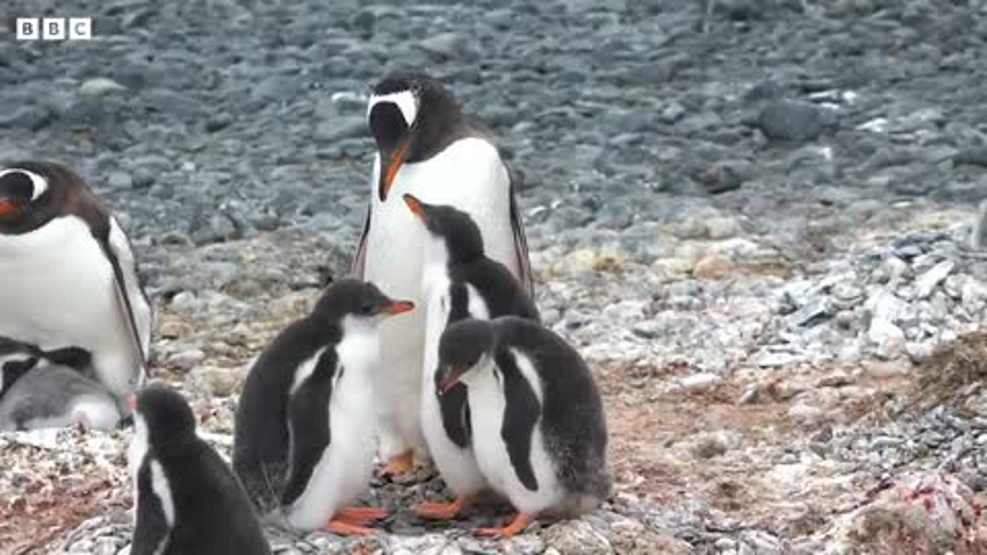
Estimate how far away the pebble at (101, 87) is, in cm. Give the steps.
Edge pixels: (78, 93), (123, 85)
True size ≈ 26.5 cm
Size in pixels = sqrt((123 - 78)^2 + (93 - 85)^2) = 46 px
Focal length ≈ 4480 px
Distance = focal length * true size / size in pixels = 4480 * 26.5 / 46 = 2580.9 cm
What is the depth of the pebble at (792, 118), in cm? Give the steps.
Edge pixels: (756, 119), (827, 123)
True size ≈ 37.4 cm
Size in pixels = sqrt((827 - 756)^2 + (123 - 119)^2) = 71 px
Distance = focal length * true size / size in pixels = 4480 * 37.4 / 71 = 2359.9 cm
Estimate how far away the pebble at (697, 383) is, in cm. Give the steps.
Edge pixels: (679, 384), (721, 379)
True size ≈ 14.6 cm
Size in pixels = sqrt((721 - 679)^2 + (384 - 379)^2) = 42 px
Distance = focal length * true size / size in pixels = 4480 * 14.6 / 42 = 1557.3 cm
